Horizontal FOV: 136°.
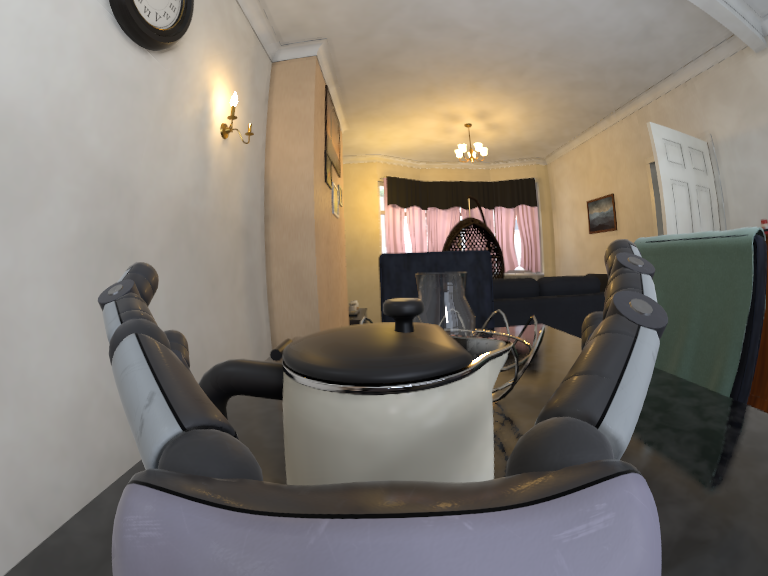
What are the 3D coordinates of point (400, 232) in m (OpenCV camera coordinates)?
(0.247, -0.832, 4.792)

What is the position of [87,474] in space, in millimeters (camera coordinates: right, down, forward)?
(-771, 485, 482)

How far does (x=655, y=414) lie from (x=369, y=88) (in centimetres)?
316.0

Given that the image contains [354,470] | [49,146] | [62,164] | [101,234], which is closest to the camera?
[354,470]

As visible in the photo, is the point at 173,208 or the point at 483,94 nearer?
the point at 173,208

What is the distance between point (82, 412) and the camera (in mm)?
529

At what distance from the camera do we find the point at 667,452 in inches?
10.39

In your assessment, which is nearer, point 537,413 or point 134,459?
point 537,413

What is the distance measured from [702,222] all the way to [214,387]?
2951mm

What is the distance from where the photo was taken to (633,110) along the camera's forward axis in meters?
2.384

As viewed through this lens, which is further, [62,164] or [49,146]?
[62,164]

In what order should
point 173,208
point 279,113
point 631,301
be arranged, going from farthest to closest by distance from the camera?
1. point 279,113
2. point 173,208
3. point 631,301

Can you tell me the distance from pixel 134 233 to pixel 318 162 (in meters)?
1.569

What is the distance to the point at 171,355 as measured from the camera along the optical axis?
0.206ft

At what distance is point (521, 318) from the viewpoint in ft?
7.597

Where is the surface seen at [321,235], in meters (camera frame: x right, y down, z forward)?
(-0.445, -0.374, 2.250)

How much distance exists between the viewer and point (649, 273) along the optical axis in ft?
0.269

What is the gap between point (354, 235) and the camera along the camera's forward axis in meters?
4.751

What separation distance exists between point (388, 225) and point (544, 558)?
4.755 metres

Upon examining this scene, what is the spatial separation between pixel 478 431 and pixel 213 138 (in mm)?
1633

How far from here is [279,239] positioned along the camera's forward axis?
2.036 m

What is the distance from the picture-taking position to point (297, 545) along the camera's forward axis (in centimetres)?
2.4

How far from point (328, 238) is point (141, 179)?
5.756ft
